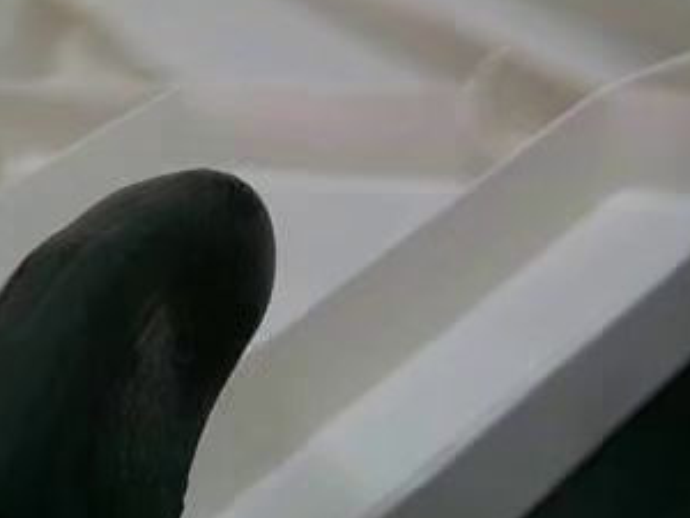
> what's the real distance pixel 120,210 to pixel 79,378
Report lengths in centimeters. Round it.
2 cm
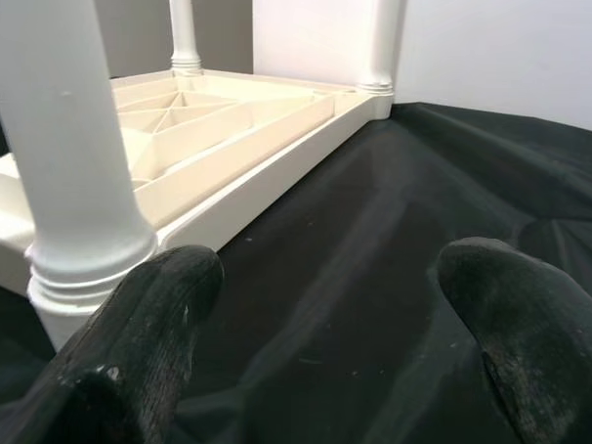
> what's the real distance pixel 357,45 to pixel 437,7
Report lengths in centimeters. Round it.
12 cm
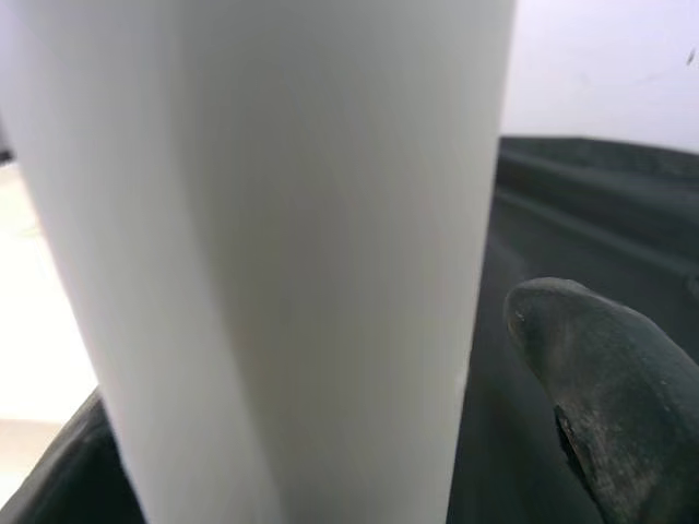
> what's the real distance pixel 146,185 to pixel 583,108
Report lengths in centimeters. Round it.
54 cm
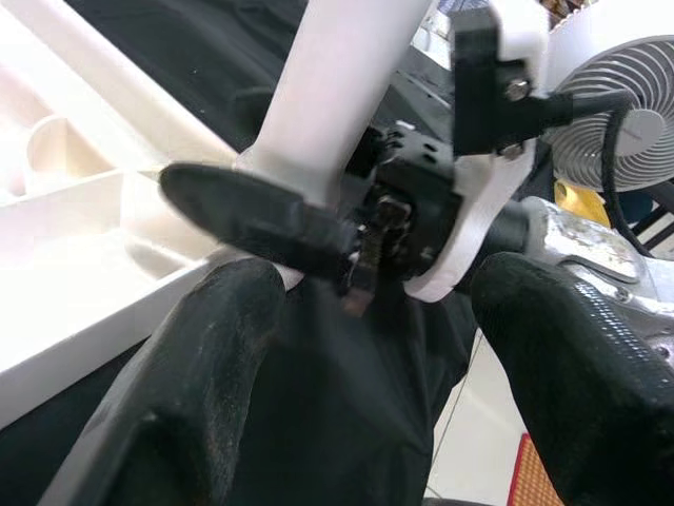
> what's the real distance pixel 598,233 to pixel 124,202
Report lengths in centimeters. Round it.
21 cm
